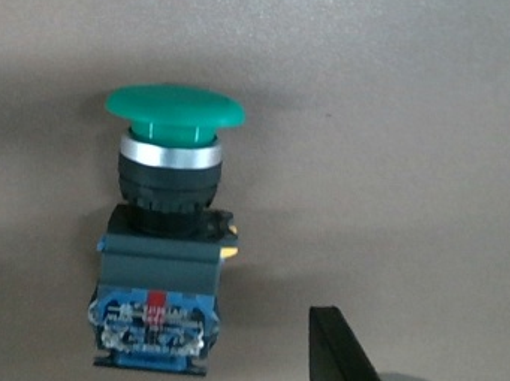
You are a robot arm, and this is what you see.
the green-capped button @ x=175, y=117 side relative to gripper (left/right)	right
